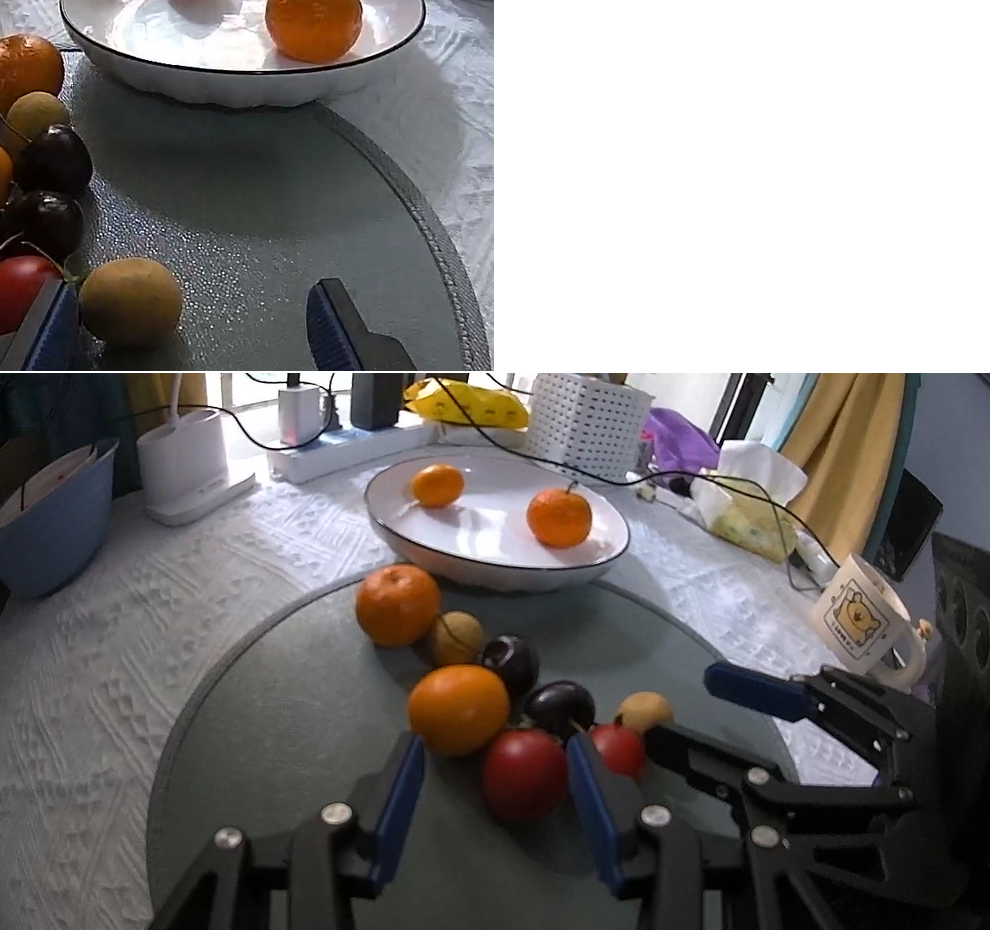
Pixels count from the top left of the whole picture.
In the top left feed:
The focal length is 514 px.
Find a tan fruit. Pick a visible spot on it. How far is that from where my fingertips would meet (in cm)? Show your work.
Where the fingertips would meet: at (194, 295), depth ≈ 12.9 cm
Tan fruit: at (131, 302), depth ≈ 12.5 cm
Ahead = object depth − fingertip depth = 12.5 − 12.9 = -0.4 cm
Right of the fingertips ≈ -1.6 cm
Down from the fingertips ≈ 0.1 cm
Distance = √(ahead² + right² + down²) = √((-0.4)² + (-1.6)² + 0.1²) = 1.7 cm
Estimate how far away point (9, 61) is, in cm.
19.8
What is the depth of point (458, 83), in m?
0.223
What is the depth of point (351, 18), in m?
0.207
